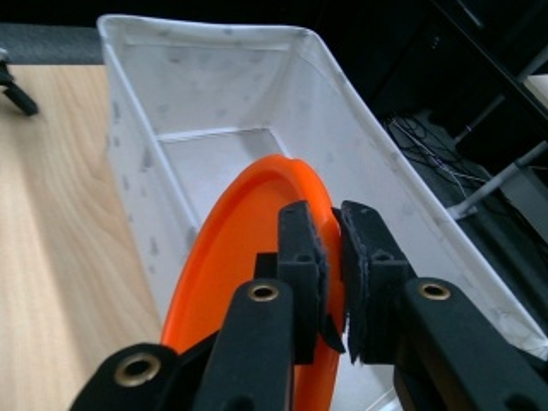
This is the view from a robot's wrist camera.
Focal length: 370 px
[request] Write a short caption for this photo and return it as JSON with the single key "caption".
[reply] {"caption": "A black gripper holds an orange plate over a white fabric bin"}
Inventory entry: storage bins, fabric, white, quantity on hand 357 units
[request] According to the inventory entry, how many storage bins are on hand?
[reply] 357 units
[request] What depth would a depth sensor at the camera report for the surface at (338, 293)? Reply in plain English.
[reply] Along the camera's viewing axis, the surface at (338, 293) is 9.2 cm out.
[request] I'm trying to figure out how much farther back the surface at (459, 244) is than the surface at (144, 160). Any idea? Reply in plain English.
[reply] From the viewpoint, the surface at (459, 244) is farther than the surface at (144, 160) by approximately 6.4 cm.
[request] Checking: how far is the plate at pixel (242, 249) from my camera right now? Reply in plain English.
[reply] The camera depth at the plate at pixel (242, 249) is 21.0 cm.
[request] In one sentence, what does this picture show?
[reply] A black robotic-style gripper is holding a round orange dish above an open white fabric bin next to a light wooden surface.
